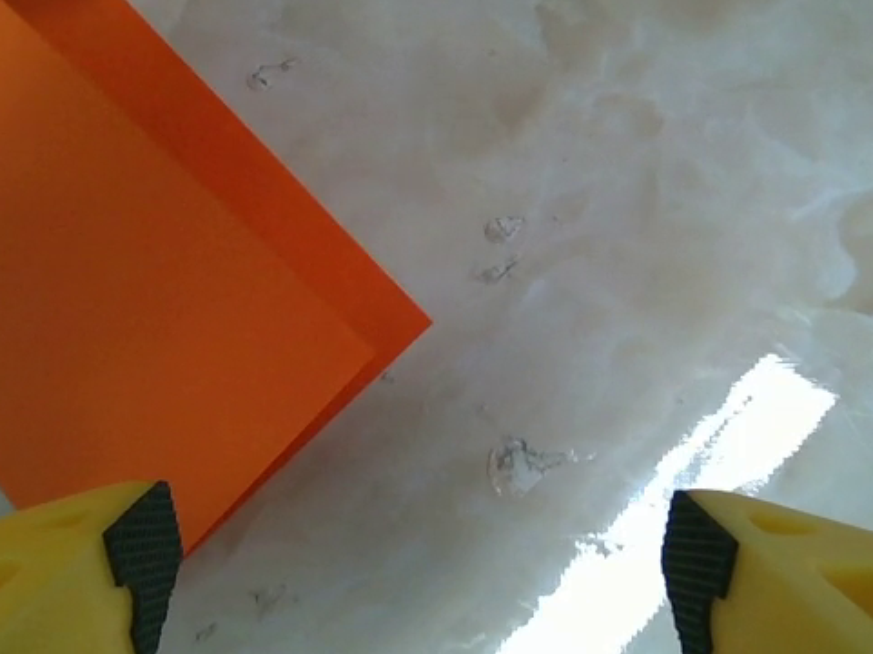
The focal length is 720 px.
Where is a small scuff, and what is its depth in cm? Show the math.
Location: (518, 467)
Edges: (513, 436), (539, 479)
Span in the image = √((539 - 513)² + (479 - 436)²) = 50 px
True span ≈ 1.2 cm
Distance = focal length × true span / span in the image = 720 × 1.2 / 50 = 17.3 cm
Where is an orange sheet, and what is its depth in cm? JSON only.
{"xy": [109, 289], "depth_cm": 13.4}
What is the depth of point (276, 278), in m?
0.122
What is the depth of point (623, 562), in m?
0.162
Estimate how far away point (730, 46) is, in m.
0.186
